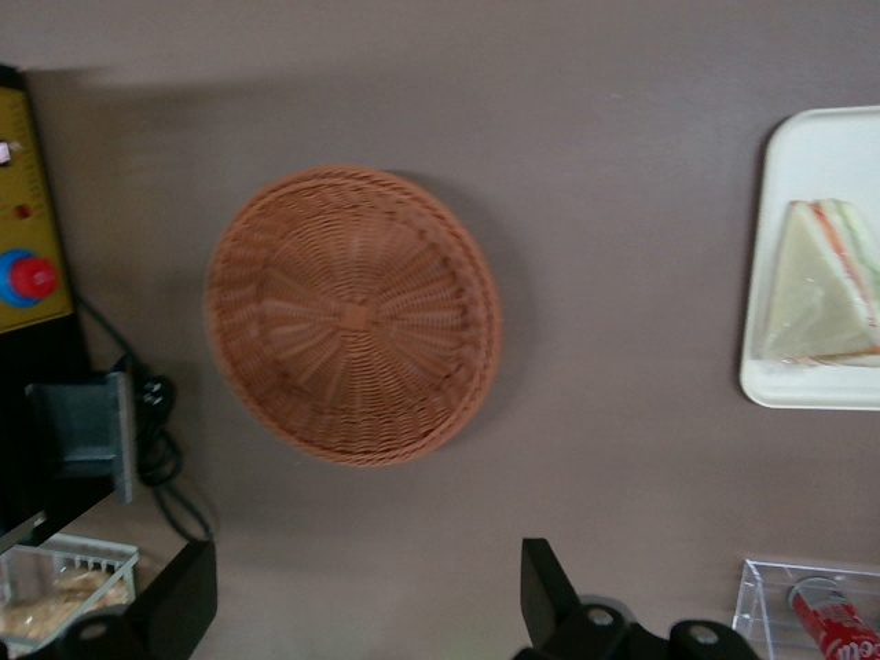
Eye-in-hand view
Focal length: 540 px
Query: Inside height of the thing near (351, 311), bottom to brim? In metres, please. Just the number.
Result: 0.04
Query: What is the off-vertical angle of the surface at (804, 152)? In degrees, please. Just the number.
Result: 89
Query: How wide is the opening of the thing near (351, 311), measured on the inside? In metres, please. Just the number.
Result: 0.27
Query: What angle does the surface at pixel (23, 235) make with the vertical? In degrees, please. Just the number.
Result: 5
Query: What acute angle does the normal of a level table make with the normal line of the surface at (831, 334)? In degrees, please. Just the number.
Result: 47
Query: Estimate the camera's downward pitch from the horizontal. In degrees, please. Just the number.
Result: 72
